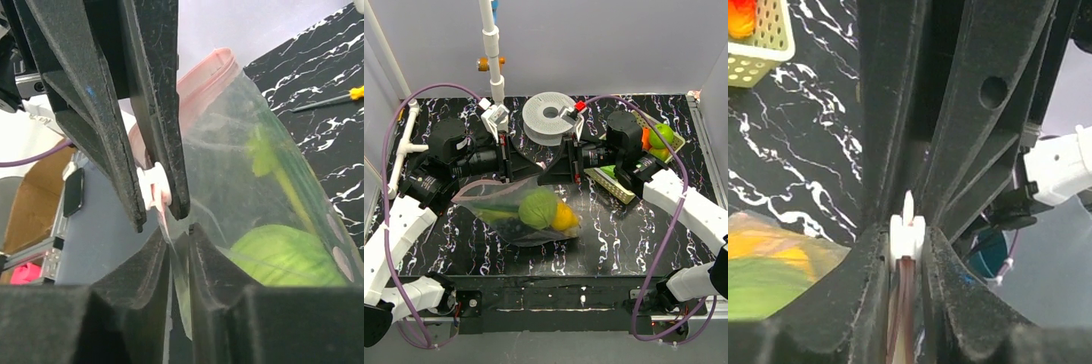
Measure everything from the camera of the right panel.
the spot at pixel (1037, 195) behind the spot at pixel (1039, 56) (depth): 376 mm.
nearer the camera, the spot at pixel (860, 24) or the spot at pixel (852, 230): The spot at pixel (860, 24).
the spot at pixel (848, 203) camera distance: 559 mm.
